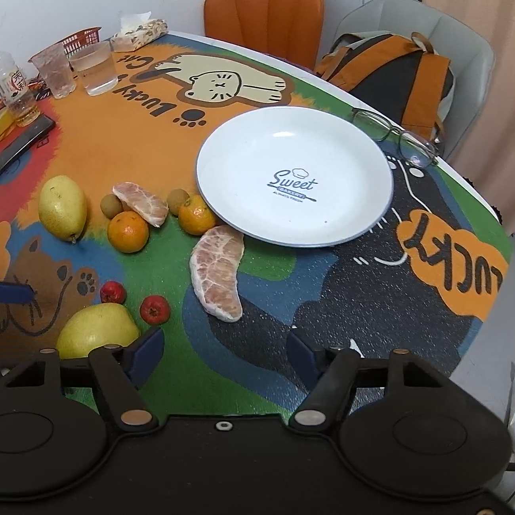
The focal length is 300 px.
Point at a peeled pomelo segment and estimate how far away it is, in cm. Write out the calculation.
Position in the image: (217, 271)
Endpoints: (190, 272), (237, 273)
Apparent size = sqrt((237 - 190)**2 + (273 - 272)**2) = 47 px
True size ~ 4.2 cm
Depth = focal length * true size / apparent size = 300 * 4.2 / 47 = 26.8 cm
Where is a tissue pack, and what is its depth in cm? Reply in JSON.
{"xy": [138, 33], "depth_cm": 57.5}
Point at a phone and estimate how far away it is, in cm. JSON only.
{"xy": [20, 147], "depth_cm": 43.4}
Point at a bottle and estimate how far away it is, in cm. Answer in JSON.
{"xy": [11, 84], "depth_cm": 40.6}
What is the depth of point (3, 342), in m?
0.264
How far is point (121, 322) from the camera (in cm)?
21.4
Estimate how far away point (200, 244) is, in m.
0.266
